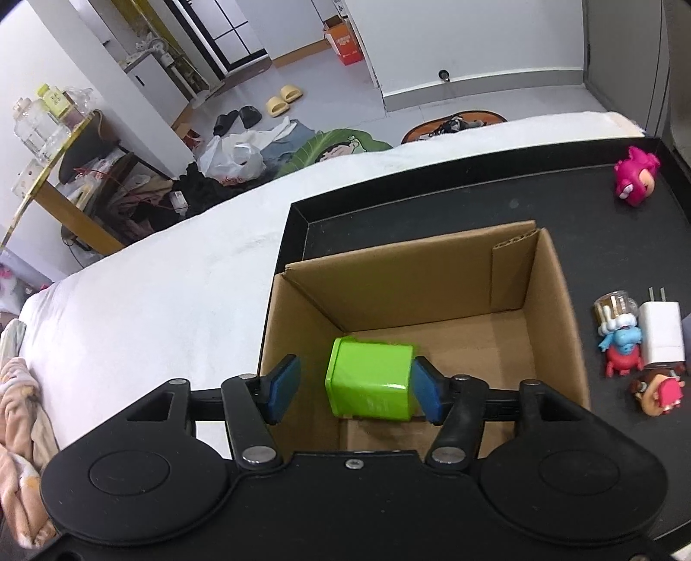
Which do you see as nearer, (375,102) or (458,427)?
(458,427)

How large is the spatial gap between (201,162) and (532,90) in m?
1.406

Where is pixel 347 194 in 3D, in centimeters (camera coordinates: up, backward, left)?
(9.5, -32.9, 1.0)

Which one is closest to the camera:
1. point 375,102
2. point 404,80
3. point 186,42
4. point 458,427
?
point 458,427

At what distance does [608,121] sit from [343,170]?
359mm

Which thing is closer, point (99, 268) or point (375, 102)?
point (99, 268)

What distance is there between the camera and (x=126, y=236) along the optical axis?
3.889 feet

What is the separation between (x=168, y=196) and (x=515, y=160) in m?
1.583

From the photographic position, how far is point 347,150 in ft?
3.806

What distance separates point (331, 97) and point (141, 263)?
1357 millimetres

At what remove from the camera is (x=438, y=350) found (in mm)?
229

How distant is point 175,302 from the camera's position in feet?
1.247

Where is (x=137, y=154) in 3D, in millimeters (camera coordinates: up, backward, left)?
(679, -1280, 1143)

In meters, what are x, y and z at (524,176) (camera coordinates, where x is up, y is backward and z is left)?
(0.110, -0.283, -0.171)

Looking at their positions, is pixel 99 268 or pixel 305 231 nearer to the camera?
pixel 305 231

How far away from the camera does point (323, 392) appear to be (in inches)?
8.39

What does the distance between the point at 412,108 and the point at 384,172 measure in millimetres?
1047

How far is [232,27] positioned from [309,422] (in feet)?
10.619

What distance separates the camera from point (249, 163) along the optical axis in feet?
3.564

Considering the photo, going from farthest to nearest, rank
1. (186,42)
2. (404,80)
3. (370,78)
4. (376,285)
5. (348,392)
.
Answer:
1. (186,42)
2. (370,78)
3. (404,80)
4. (376,285)
5. (348,392)

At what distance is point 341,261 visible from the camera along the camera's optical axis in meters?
0.185

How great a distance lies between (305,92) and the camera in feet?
5.172

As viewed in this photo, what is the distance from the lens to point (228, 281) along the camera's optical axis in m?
0.359
